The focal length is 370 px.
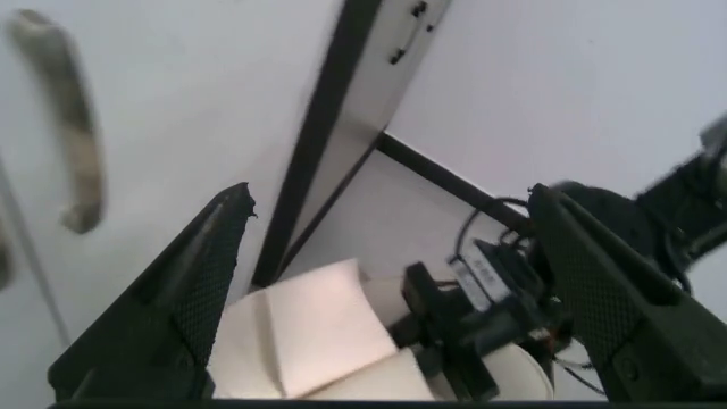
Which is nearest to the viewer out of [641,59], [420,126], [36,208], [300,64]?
[36,208]

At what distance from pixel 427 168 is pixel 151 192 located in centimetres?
141.9

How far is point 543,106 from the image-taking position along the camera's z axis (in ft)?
4.238

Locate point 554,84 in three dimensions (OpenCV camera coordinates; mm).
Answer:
(672, -426, 1241)

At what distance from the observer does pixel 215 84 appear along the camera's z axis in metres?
0.286

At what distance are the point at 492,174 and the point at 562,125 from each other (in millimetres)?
315

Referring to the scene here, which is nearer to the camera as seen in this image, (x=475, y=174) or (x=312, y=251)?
(x=312, y=251)

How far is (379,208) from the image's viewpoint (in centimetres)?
143.3

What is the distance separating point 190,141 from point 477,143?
1336 millimetres

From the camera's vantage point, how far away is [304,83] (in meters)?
0.390

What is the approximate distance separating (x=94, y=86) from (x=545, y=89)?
1.378m

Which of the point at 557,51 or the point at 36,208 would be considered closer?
the point at 36,208

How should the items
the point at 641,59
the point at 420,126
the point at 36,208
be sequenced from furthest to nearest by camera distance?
the point at 420,126, the point at 641,59, the point at 36,208

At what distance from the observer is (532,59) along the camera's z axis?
4.007 feet

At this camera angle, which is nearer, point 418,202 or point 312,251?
point 312,251

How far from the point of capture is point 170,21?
0.220 m

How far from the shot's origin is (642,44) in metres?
1.105

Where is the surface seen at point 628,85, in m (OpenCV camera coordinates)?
(0.884, -0.403, 1.176)

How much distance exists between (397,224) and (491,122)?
52.9 centimetres

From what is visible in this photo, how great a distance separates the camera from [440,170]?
1580 mm

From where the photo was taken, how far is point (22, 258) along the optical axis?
173mm

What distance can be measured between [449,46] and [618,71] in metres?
0.549

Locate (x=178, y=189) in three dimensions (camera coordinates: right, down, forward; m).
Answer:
(-0.141, -0.016, 0.288)
